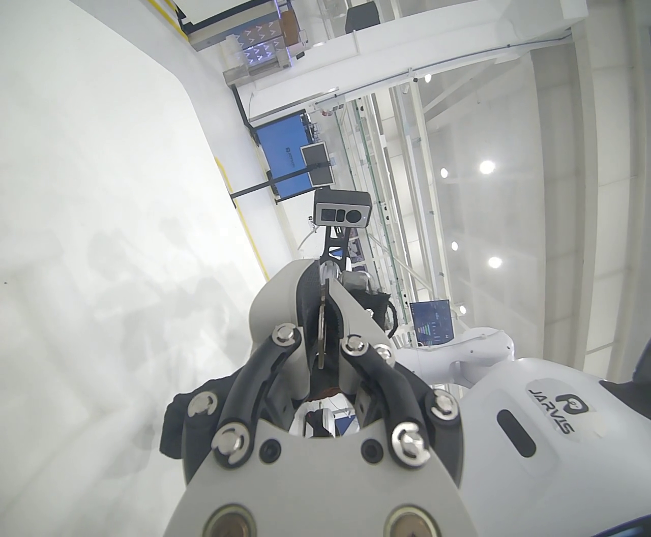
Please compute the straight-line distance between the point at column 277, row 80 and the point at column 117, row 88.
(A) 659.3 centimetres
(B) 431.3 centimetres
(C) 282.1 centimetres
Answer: B
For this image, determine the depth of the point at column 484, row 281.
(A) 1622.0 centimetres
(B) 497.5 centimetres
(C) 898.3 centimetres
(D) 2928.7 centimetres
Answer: B
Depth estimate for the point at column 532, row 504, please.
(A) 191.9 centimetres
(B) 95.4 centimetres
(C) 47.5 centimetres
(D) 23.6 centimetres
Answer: D
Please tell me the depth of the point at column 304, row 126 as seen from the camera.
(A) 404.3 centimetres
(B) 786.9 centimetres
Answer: A
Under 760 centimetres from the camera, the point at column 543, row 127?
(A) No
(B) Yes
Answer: B
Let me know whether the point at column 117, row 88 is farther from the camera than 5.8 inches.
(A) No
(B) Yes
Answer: B
